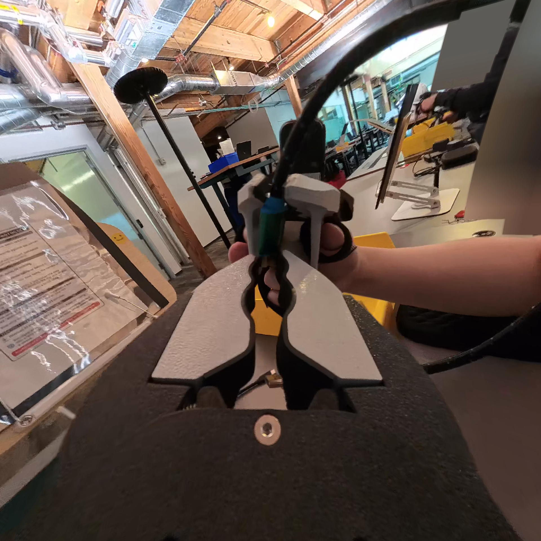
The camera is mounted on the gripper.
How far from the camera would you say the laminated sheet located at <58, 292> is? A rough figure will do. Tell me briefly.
Roughly 0.37 m.

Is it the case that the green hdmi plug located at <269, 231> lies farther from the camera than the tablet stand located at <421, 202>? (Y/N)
N

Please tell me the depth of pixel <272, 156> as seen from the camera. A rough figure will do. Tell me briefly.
That's 3.01 m.

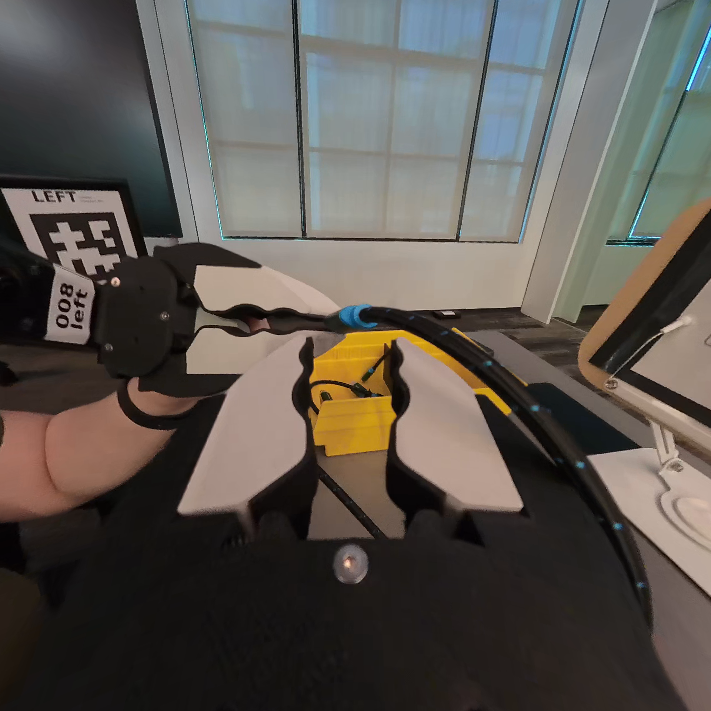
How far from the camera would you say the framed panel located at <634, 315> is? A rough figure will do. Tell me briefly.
Roughly 0.35 m.

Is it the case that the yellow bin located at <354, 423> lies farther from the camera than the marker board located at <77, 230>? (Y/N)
N

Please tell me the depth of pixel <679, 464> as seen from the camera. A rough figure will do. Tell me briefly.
That's 0.39 m.

